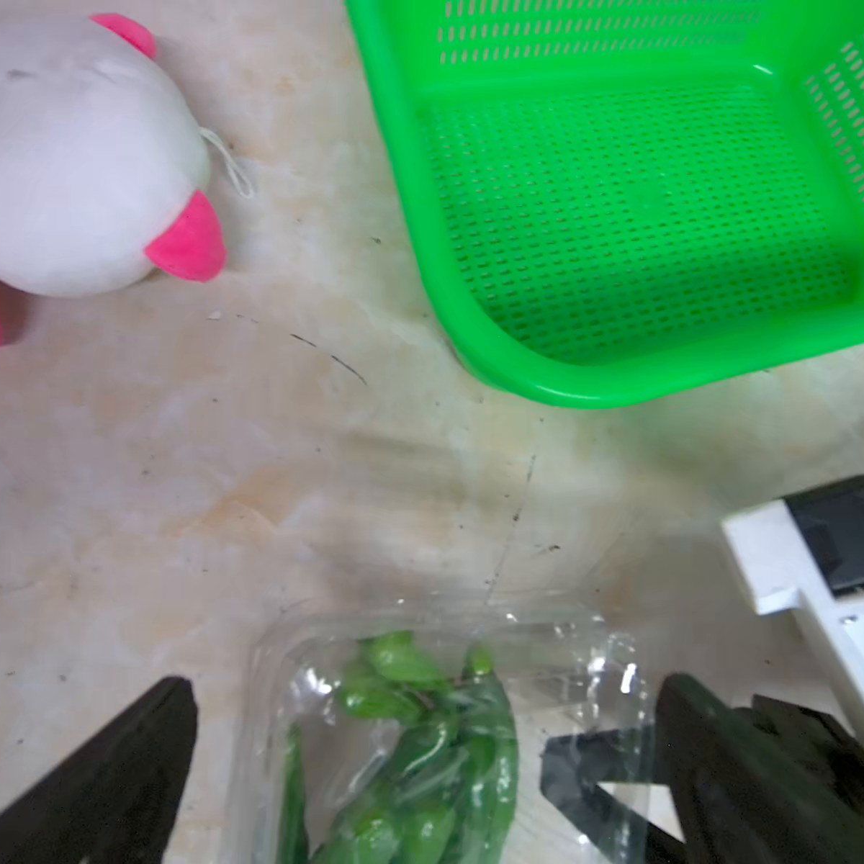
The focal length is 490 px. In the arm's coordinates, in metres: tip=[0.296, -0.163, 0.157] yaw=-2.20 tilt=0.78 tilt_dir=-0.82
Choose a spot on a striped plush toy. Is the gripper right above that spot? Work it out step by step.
Striped plush toy: at (24, 166)
Spot straight below the gripper: (366, 631)
Offset right in the picture ≈ -0.142 m
Offset up in the picture ≈ 0.164 m
Picture right, in the arm's axes = (cos(yaw), sin(yaw)) = (cos(-2.20), sin(-2.20)) = (-0.589, -0.808)
Picture up, in the arm's axes = (-sin(yaw), cos(yaw)) = (0.808, -0.589)
Move = offset right × picture right + offset up × picture up = -0.142 × (-0.589, -0.808) + 0.164 × (0.808, -0.589) = (0.216, 0.018) m
Goal = tip + move = (0.296, -0.163) + (0.216, 0.018) = (0.512, -0.145) m
Distance to move = √(0.216² + 0.018²) = 0.217 m
Lined up (within 0.02 m)? 0.217 ≥ 0.02, so no
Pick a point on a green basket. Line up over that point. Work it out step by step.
Green basket: at (705, 190)
Spot straight below the gripper: (366, 631)
Offset right in the picture ≈ 0.223 m
Offset up in the picture ≈ 0.264 m
Picture right, in the arm's axes = (cos(yaw), sin(yaw)) = (cos(-2.20), sin(-2.20)) = (-0.589, -0.808)
Picture up, in the arm's axes = (-sin(yaw), cos(yaw)) = (0.808, -0.589)
Move = offset right × picture right + offset up × picture up = 0.223 × (-0.589, -0.808) + 0.264 × (0.808, -0.589) = (0.082, -0.336) m
Goal = tip + move = (0.296, -0.163) + (0.082, -0.336) = (0.378, -0.499) m
Distance to move = √(0.082² + (-0.336)²) = 0.346 m
Lined up before the move (within 0.02 m)? 0.346 ≥ 0.02, so no
